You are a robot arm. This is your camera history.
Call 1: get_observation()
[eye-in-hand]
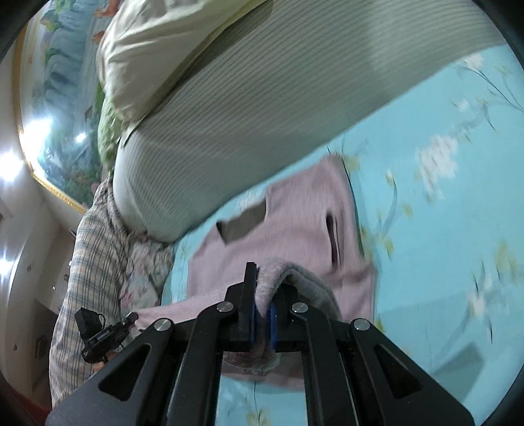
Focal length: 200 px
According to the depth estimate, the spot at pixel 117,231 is 68.2 centimetres from the camera.
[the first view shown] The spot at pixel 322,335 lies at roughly 6.0 centimetres from the camera.
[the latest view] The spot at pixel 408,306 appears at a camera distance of 16.3 centimetres.
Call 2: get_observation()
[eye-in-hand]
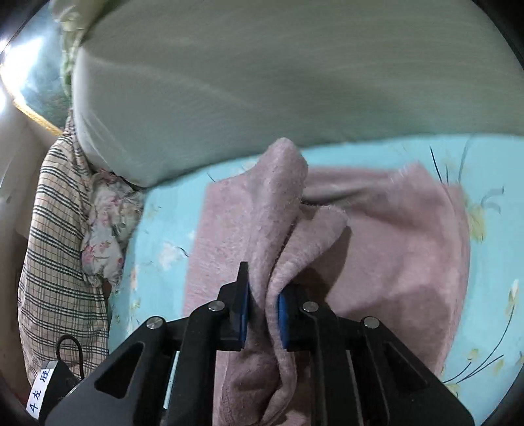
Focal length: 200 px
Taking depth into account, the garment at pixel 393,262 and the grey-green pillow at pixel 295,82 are 20.7 centimetres apart.
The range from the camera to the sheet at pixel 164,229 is 44.1 centimetres.
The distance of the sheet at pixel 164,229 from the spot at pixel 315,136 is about 38.4 centimetres.
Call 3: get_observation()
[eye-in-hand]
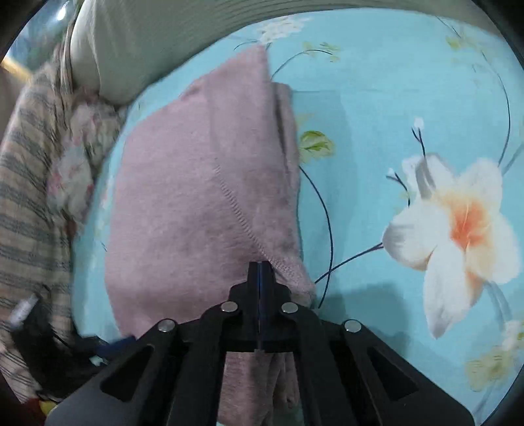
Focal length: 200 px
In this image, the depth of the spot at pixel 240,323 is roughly 7.6 centimetres.
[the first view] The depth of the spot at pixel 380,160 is 26.4 centimetres.
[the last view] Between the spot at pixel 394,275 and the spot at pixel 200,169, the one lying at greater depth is the spot at pixel 200,169.
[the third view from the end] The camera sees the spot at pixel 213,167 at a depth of 45.6 centimetres.
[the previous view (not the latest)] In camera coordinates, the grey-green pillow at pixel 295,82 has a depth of 18.8 centimetres.
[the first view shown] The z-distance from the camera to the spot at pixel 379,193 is 24.8 centimetres.
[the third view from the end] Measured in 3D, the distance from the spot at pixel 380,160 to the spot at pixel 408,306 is 21.4 centimetres.
